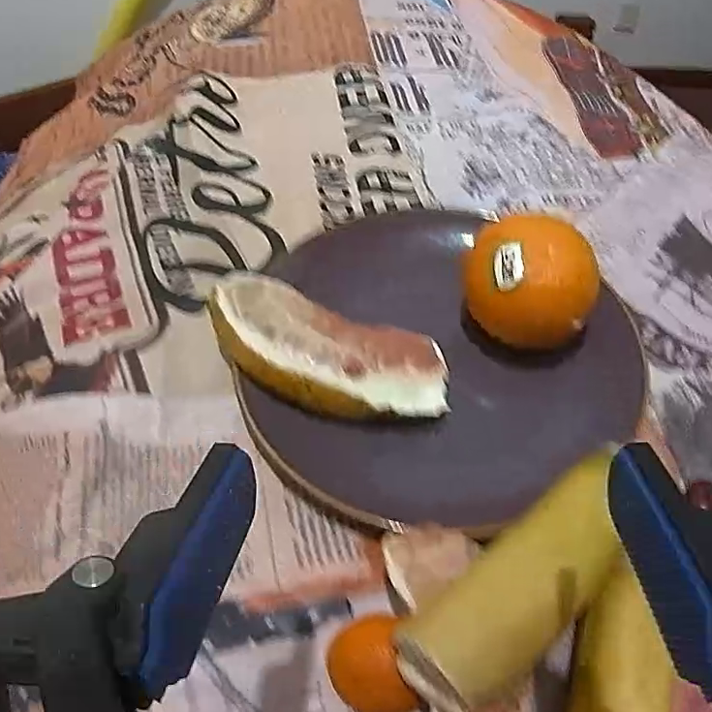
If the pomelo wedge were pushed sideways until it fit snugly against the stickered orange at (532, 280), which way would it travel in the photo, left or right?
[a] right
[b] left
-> [a]
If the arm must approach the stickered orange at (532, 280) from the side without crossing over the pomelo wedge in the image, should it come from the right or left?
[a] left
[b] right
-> [b]
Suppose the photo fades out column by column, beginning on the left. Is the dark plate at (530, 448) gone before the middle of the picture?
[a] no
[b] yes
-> [a]
